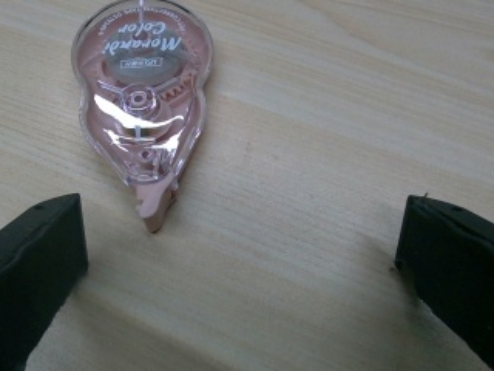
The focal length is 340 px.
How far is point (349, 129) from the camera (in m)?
0.12
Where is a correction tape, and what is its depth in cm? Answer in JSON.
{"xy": [142, 45], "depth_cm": 12.2}
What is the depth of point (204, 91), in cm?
13.2
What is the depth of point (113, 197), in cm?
11.2
